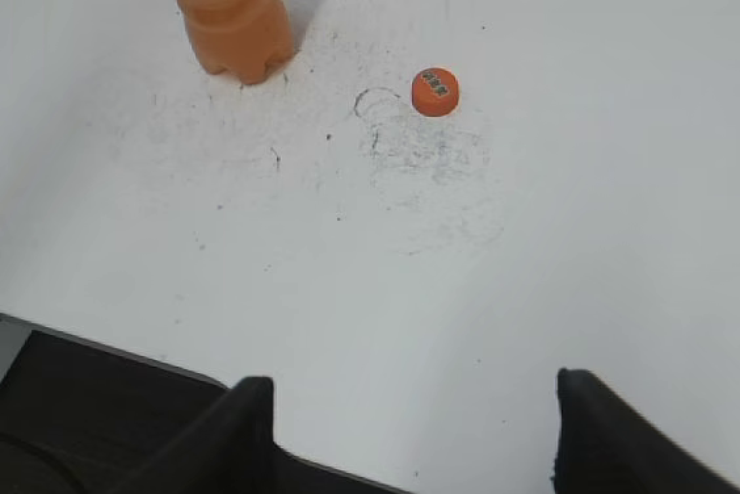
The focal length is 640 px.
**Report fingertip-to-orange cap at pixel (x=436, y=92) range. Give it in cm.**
30.5 cm

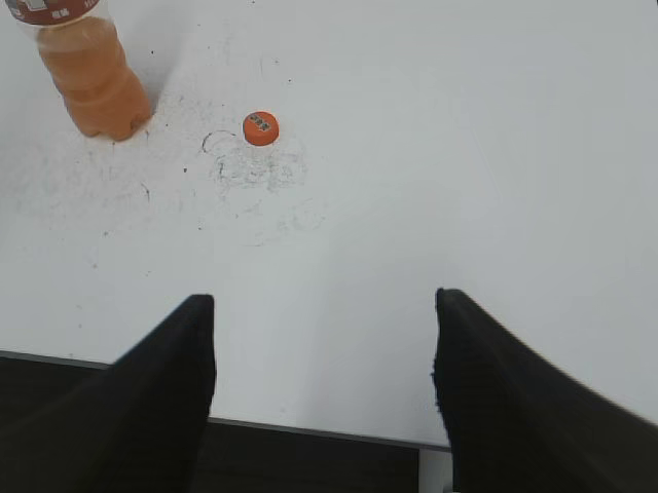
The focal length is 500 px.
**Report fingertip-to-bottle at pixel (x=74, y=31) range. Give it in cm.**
33.2 cm

